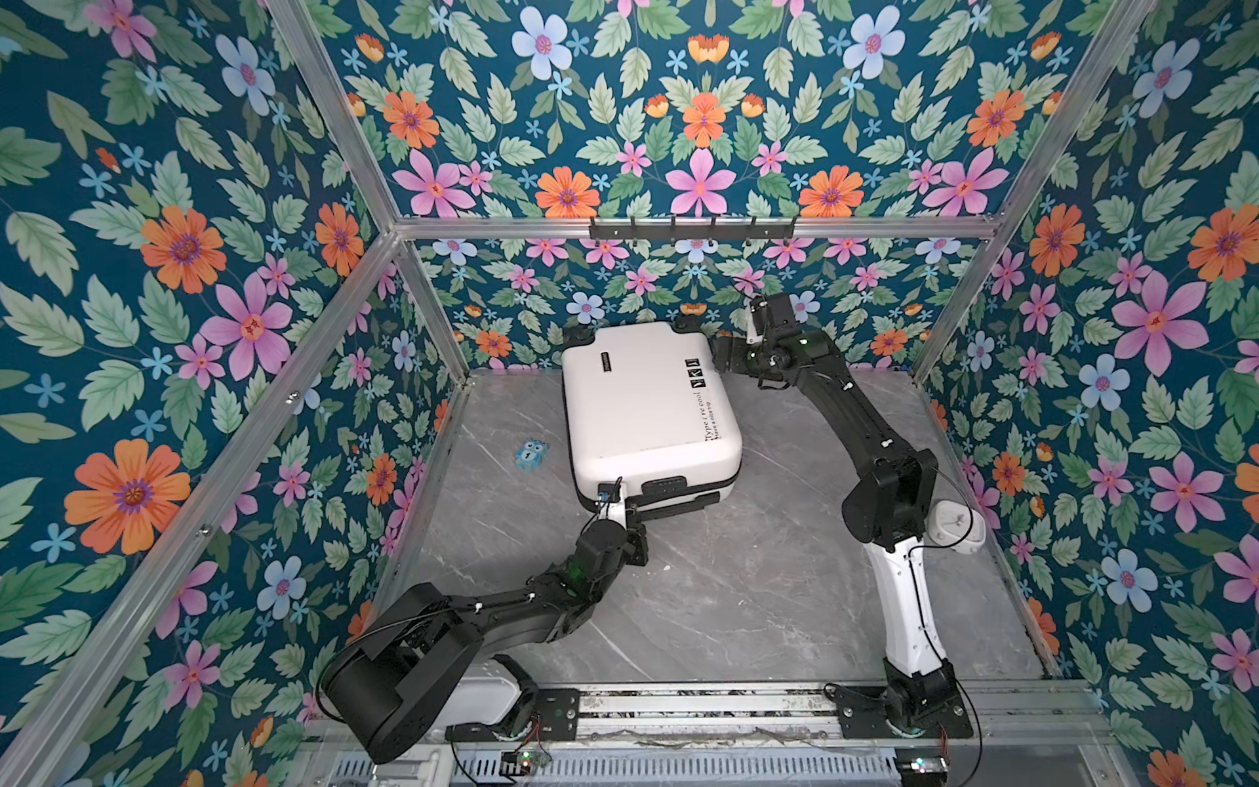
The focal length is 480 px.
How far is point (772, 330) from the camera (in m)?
0.743
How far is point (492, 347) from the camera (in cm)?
120.2
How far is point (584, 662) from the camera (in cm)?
80.7
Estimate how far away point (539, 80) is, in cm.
75.7
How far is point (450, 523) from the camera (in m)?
0.970
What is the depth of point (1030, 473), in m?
0.904
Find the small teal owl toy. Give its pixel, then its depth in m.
(530, 457), 1.044 m
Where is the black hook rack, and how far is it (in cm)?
(673, 231), 94.1 cm
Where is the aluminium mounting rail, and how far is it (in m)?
(760, 715), 0.761 m
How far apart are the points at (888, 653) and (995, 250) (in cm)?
80.2
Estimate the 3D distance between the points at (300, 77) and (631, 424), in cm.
74.0
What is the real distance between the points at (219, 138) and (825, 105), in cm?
86.0
